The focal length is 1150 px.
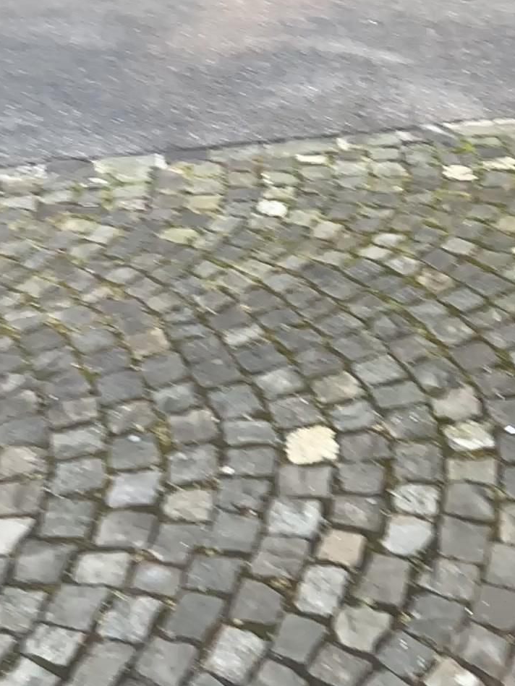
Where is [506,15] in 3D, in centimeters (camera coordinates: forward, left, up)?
(449, -100, 132)

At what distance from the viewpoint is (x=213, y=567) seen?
2.02 meters

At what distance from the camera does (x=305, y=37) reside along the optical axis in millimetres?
4323

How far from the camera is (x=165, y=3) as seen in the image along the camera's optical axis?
186 inches

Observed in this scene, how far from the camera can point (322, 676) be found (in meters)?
1.80

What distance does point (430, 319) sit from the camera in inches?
104

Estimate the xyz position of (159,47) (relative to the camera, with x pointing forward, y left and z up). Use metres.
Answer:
(4.12, 0.36, 1.07)

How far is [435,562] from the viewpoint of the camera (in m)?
2.00

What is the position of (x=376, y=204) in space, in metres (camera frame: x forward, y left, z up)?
(3.11, -0.32, 0.38)

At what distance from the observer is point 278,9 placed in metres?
4.66

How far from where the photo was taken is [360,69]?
13.2 feet

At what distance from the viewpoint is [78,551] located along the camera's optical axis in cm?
206
